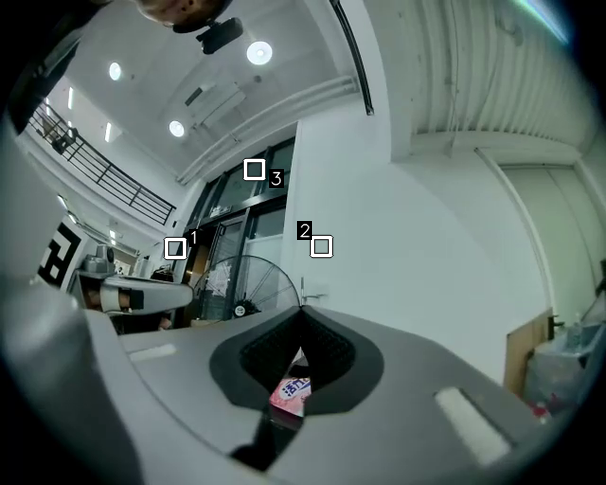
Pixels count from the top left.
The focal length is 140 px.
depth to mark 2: 1.14 m
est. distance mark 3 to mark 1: 2.86 m
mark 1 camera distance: 2.95 m
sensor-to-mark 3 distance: 3.03 m
